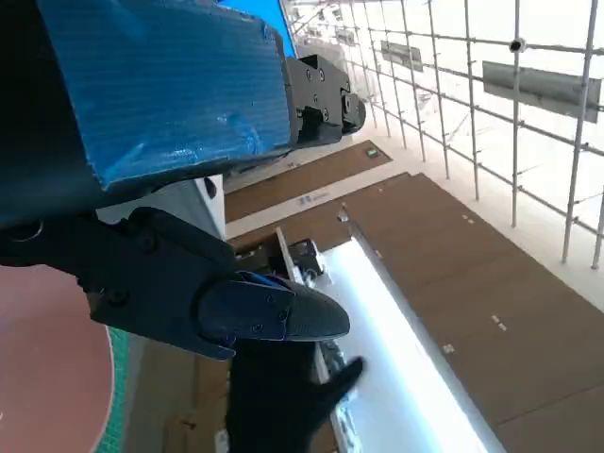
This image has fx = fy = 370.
**Question:** Can you see whether the spot at pixel (212,407) or the spot at pixel (377,310) is farther from the camera?
**Answer:** spot at pixel (377,310)

**Question:** Measure the spot at pixel (355,171) to the spot at pixel (549,226), straight line. Give it in m. Just the number.
**Answer:** 2.0

**Question:** At what distance from the camera does the spot at pixel (355,171) appear? Give it in m. Just the number.
**Answer:** 4.1

**Question:** Distance between the spot at pixel (411,95) and the spot at pixel (212,407) please
Give it in m. Just the number.
**Answer:** 3.4

**Question:** Checking: how far is the spot at pixel (582,429) from my camera right now? Give it in m. Just the number.
**Answer:** 1.5

**Question:** is the spot at pixel (549,226) more distant from the lens than the spot at pixel (411,95)
True or false?
**Answer:** False

